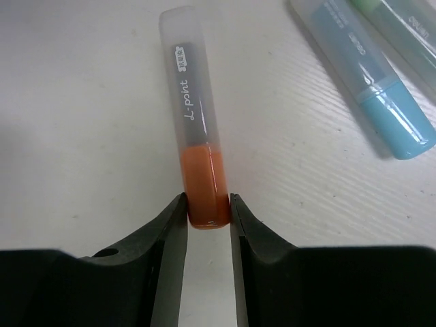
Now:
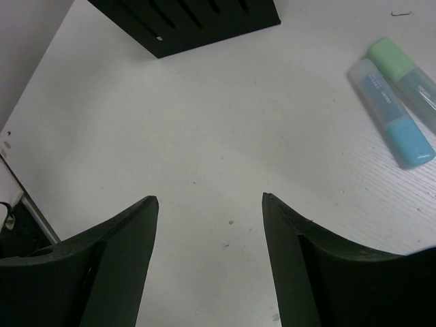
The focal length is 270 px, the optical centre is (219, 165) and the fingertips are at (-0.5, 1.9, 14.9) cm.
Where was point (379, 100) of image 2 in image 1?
[345, 48]
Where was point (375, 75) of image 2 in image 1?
[334, 2]
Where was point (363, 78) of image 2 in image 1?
[315, 9]
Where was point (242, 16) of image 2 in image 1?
out of view
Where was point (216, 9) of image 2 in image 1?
out of view
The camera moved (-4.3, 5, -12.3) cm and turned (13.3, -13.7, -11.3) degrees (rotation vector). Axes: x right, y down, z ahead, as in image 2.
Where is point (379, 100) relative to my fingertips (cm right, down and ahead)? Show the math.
In image 1: (345, 48)
Lens distortion: small
With the camera's turn undone = (345, 48) rotated by (-13.3, 13.7, 11.3) degrees = (441, 139)
Shift in x = 441 - 379 = 62 px
Pixels from centre = 441 - 219 = 222 px
Depth = (focal length × move right - pixels from centre × move ahead) / shift = (270 × (-4.3) - 222 × (-12.3)) / 62 = (-1161 - (-2730.6)) / 62 = 1569.6 / 62 = 25.3 cm
Right of the camera ≈ 15.2 cm
Down from the camera ≈ -6.2 cm
From the fingertips = (right, down, depth) - fingertips = (15.2, -6.2, 25.3) - (-0.5, 1.9, 14.9) = (15.7, -8.1, 10.4) cm
Between the fingers? no
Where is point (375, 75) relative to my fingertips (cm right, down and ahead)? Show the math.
In image 1: (334, 2)
Lens distortion: small
With the camera's turn undone = (334, 2) rotated by (-13.3, 13.7, 11.3) degrees = (430, 93)
Shift in x = 430 - 375 = 55 px
Pixels from centre = 430 - 219 = 211 px
Depth = (focal length × move right - pixels from centre × move ahead) / shift = (270 × (-4.3) - 211 × (-12.3)) / 55 = (-1161 - (-2595.3)) / 55 = 1434.3 / 55 = 26.1 cm
Right of the camera ≈ 15.2 cm
Down from the camera ≈ -8.9 cm
From the fingertips = (right, down, depth) - fingertips = (15.2, -8.9, 26.1) - (-0.5, 1.9, 14.9) = (15.7, -10.8, 11.2) cm
Between the fingers? no
